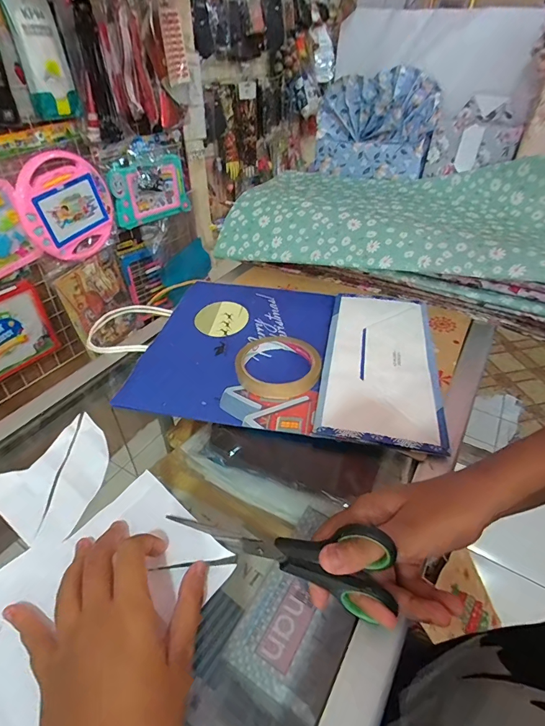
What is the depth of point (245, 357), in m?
0.461
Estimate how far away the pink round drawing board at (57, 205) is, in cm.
107.8
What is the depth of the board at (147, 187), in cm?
129.2
